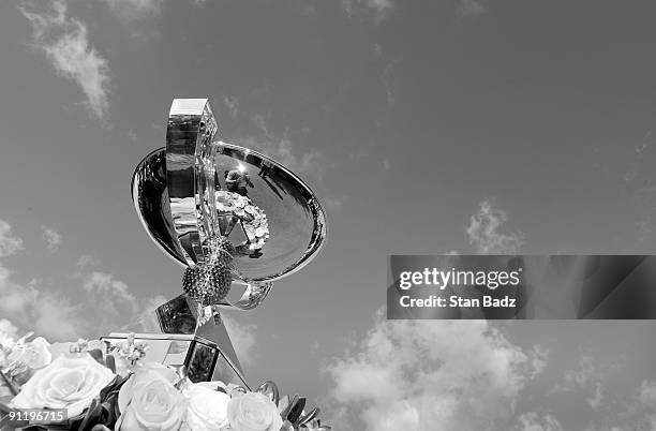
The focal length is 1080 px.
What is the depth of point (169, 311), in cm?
154.0
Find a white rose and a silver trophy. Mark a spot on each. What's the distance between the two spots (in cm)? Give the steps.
White rose: pixel (64, 385), depth ~ 112.0 cm
Silver trophy: pixel (219, 236), depth ~ 157.1 cm
Offset in the image plane ~ 18.6 cm
Depth offset = 157.1 - 112.0 = 45.1 cm
Total distance = sqrt(offset in the image plane**2 + depth offset**2) = sqrt(18.6**2 + 45.1**2) = 48.8 cm
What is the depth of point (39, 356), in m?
1.181
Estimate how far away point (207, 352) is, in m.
1.433
